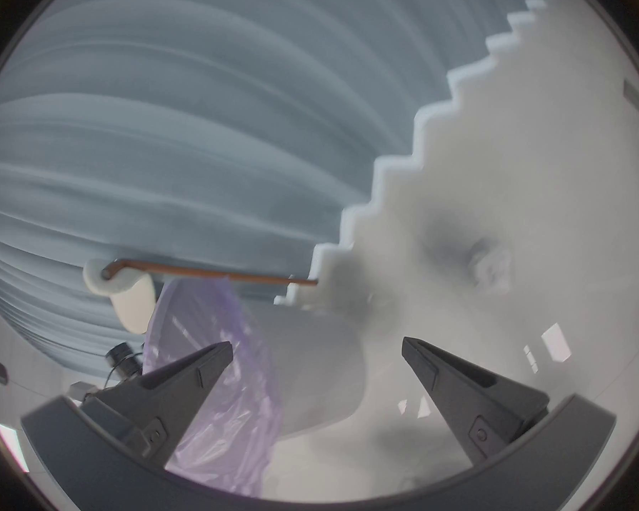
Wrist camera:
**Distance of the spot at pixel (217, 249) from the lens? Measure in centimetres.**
53 centimetres

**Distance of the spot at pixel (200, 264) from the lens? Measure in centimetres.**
50 centimetres

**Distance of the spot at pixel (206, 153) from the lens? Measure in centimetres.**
36 centimetres

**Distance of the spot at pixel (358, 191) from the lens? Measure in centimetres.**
51 centimetres

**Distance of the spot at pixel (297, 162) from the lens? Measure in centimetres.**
40 centimetres

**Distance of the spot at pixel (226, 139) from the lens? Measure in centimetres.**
31 centimetres

